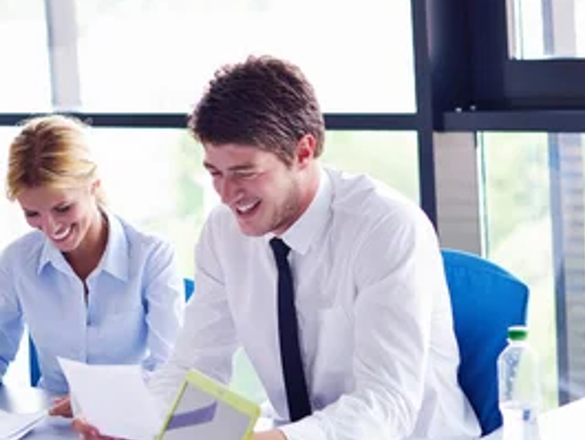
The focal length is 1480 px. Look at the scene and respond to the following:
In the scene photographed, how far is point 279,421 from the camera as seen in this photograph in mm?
2773

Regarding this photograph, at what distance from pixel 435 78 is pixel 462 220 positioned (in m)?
0.37

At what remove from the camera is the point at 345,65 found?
402 centimetres

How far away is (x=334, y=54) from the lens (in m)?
4.05

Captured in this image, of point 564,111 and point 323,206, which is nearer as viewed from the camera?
point 323,206

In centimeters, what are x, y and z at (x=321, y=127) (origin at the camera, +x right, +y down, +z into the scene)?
(6, -18, 295)

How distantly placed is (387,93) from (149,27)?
898 mm

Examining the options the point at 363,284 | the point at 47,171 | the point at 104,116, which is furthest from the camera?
the point at 104,116

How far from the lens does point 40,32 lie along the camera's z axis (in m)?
4.71

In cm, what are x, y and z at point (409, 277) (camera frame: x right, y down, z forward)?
(21, 10, 276)

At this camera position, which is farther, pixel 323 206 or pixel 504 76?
pixel 504 76

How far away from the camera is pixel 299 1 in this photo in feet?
13.5

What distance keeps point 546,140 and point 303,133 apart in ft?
3.28

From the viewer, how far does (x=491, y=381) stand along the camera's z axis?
116 inches

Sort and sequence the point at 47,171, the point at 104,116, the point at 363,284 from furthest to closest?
1. the point at 104,116
2. the point at 47,171
3. the point at 363,284

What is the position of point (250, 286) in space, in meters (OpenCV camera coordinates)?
(-0.09, 0.13, 3.01)

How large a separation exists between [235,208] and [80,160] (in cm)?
64

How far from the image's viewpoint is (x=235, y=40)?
428 centimetres

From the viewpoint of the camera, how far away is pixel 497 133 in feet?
12.3

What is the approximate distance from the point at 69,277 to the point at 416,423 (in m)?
1.05

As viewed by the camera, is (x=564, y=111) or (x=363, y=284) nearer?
(x=363, y=284)

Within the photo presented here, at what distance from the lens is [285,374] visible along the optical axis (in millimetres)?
2915

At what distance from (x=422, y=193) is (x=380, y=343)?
1165 millimetres
